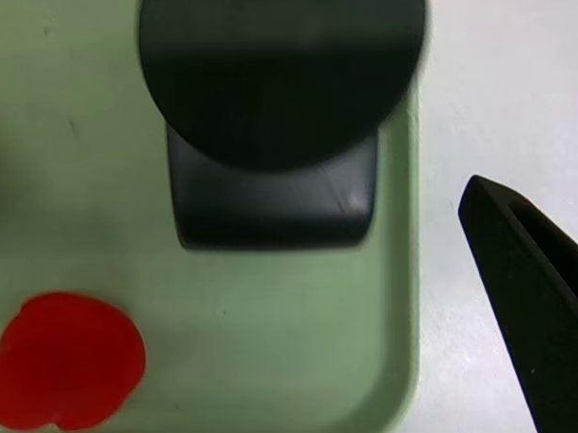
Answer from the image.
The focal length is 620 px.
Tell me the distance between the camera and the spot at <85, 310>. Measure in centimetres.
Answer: 18.8 cm, roughly.
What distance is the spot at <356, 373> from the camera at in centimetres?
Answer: The camera is 21.5 cm from the spot at <356, 373>.
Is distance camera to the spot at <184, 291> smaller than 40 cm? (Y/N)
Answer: Y.
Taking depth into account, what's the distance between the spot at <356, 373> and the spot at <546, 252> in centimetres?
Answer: It comes to 11.5 cm.
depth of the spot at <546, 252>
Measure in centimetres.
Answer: Close to 11.3 cm.
